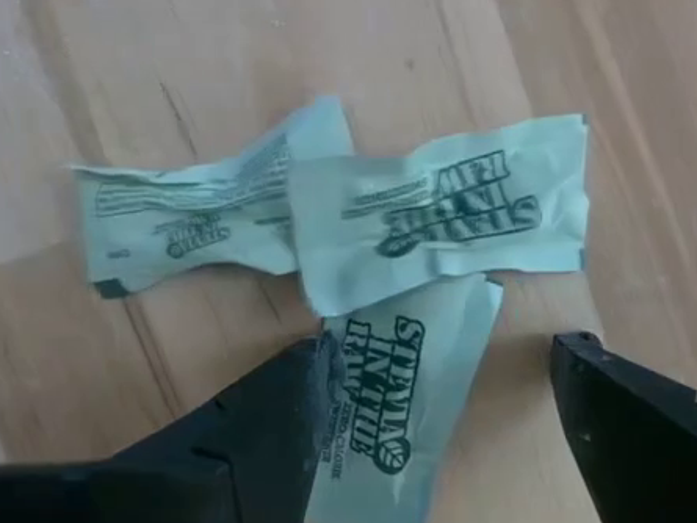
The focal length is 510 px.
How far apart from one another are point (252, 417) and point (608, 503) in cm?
6.0

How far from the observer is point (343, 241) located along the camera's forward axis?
10.0 centimetres

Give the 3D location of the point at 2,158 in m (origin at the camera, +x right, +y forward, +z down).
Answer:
(-0.069, 0.108, -0.021)

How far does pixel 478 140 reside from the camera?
0.323 ft

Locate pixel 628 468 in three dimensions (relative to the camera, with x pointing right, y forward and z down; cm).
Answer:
(4.3, 7.4, 3.2)

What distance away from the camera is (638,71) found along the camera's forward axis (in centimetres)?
9.5

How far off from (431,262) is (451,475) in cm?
4.4

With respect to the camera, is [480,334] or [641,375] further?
[480,334]

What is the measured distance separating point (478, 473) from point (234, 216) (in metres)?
0.07

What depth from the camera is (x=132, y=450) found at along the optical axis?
64mm

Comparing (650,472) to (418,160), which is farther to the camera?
(418,160)

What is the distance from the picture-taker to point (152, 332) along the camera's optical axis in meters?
0.11

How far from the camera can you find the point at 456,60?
9.8 cm

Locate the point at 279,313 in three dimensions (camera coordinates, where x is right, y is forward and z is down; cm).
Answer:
(-1.4, 10.4, 1.1)

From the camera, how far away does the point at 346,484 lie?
10.4 centimetres

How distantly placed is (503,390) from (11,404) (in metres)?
0.10

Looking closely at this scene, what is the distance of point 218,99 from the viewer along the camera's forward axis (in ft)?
0.34

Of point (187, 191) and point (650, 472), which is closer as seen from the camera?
point (650, 472)

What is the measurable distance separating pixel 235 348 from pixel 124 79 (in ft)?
0.19

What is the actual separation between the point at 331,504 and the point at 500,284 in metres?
0.06

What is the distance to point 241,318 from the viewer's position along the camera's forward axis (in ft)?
0.34
